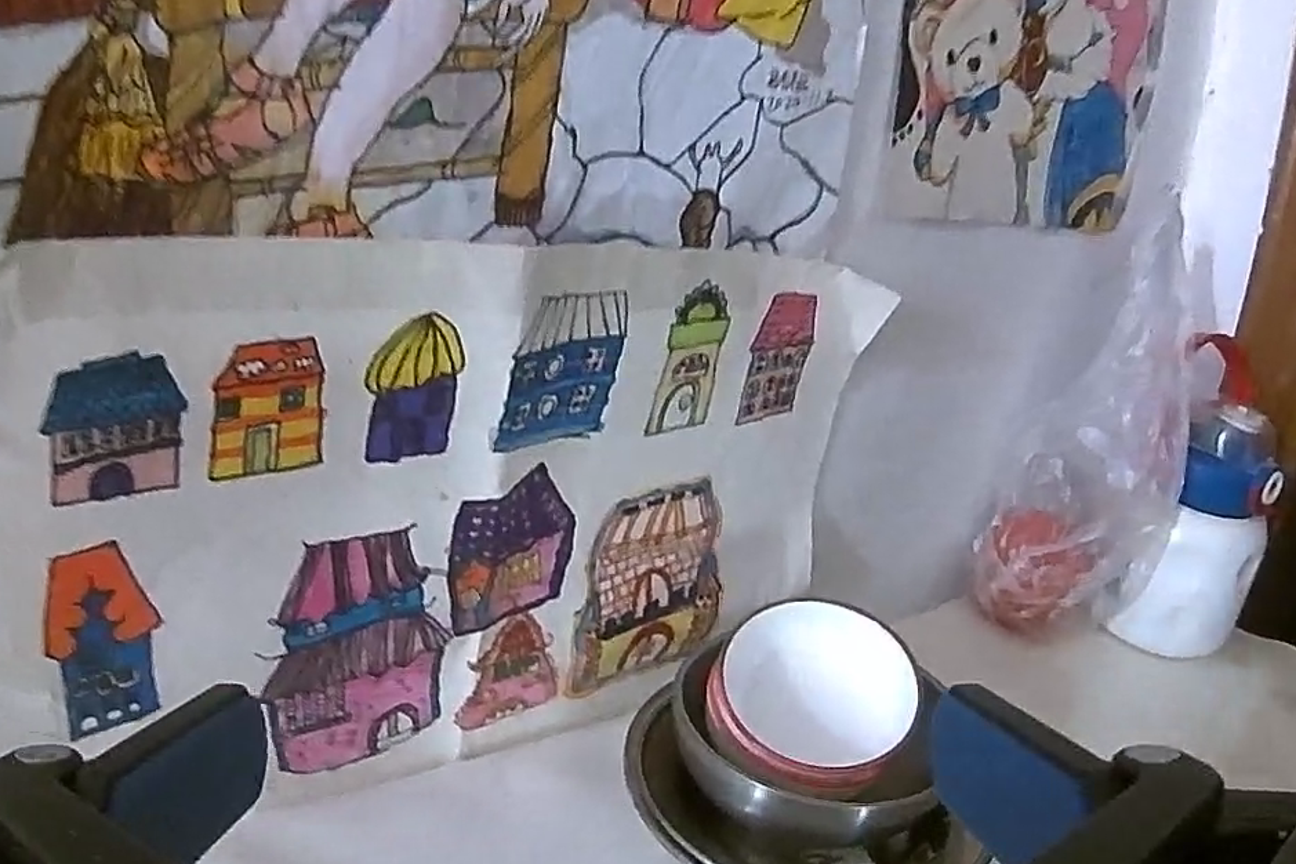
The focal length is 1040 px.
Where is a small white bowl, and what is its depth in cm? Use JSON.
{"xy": [820, 681], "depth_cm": 41.4}
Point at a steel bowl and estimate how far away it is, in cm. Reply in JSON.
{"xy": [774, 812], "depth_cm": 36.7}
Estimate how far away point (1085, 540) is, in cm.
54.1
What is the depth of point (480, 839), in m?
0.396
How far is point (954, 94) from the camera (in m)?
0.455
